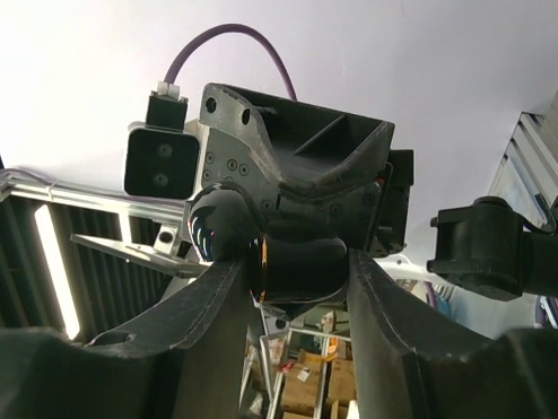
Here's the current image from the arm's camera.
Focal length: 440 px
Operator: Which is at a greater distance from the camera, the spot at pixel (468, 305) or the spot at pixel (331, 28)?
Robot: spot at pixel (468, 305)
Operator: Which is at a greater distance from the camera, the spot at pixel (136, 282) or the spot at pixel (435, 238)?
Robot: spot at pixel (136, 282)
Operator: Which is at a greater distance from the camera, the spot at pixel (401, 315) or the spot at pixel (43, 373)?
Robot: spot at pixel (401, 315)
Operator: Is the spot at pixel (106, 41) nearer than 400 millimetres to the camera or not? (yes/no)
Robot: no
